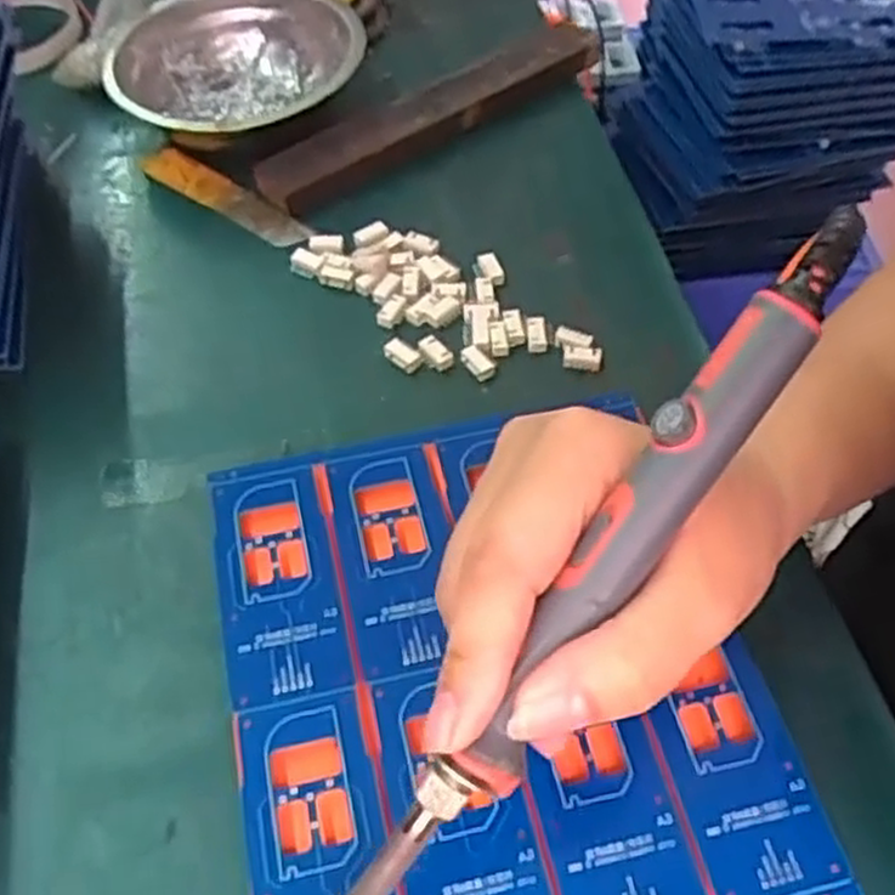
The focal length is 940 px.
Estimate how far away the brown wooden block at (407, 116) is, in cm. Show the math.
Edge pixels: (262, 197), (592, 33)
True size ≈ 18.8 cm
Apparent size = √((592 − 262)² + (197 − 33)²) = 369 px
Depth = focal length × true size / apparent size = 940 × 18.8 / 369 = 47.9 cm
